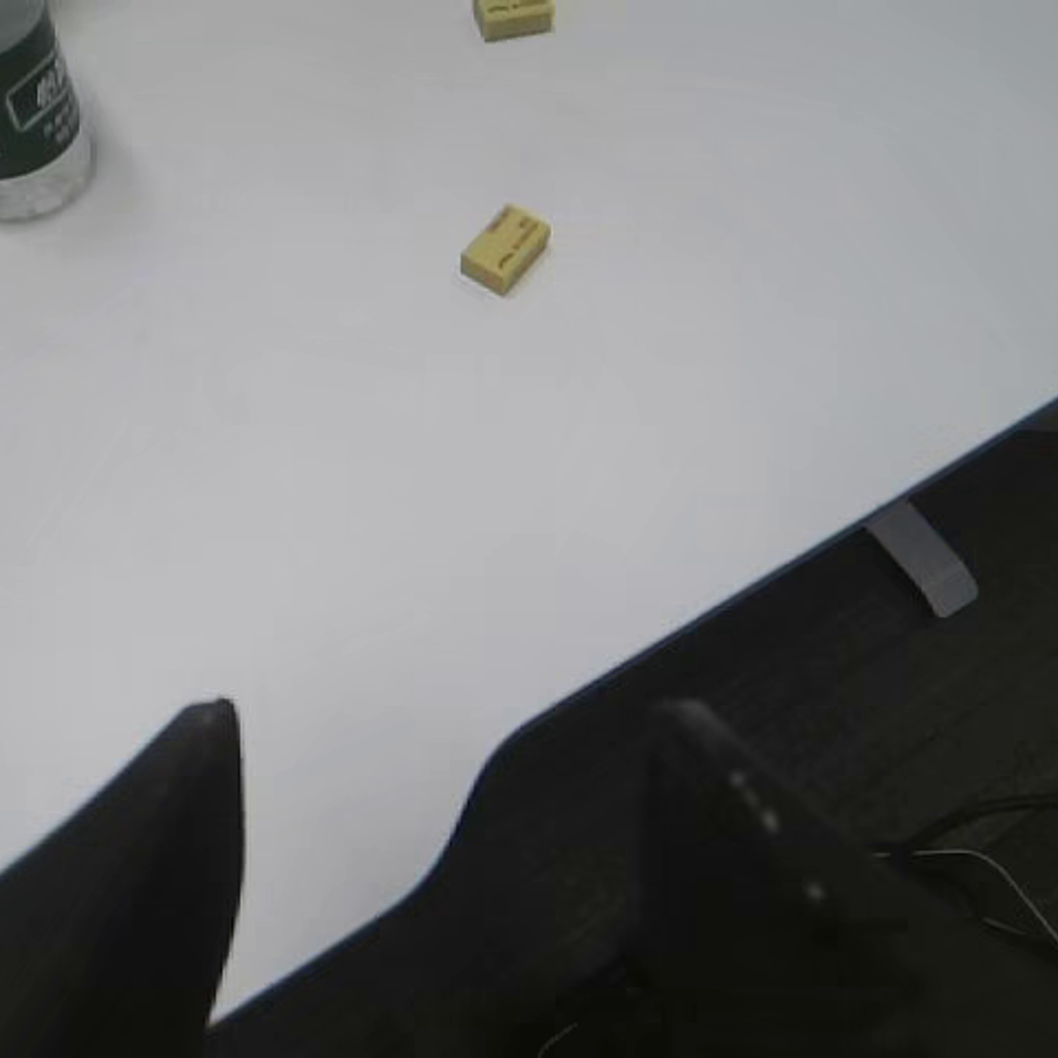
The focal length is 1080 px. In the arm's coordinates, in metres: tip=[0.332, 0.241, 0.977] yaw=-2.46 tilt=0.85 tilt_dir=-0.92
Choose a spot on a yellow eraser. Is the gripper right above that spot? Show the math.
Yellow eraser: at (514, 241)
Where the gripper would land: (375, 1023)
Error right in the image ≈ 0.040 m
Error up in the image ≈ 0.246 m
Image right, in the arm's axes = (cos(yaw), sin(yaw)) = (cos(-2.46), sin(-2.46)) = (-0.777, -0.630)
Image up, in the arm's axes = (-sin(yaw), cos(yaw)) = (0.630, -0.777)
Move = error right × image right + error up × image up = 0.040 × (-0.777, -0.630) + 0.246 × (0.630, -0.777) = (0.124, -0.216) m
Target = tip + move = (0.332, 0.241) + (0.124, -0.216) = (0.456, 0.025) m
Distance to move = √(0.124² + (-0.216)²) = 0.249 m
Lined up (within 0.02 m)? 0.249 ≥ 0.02, so no
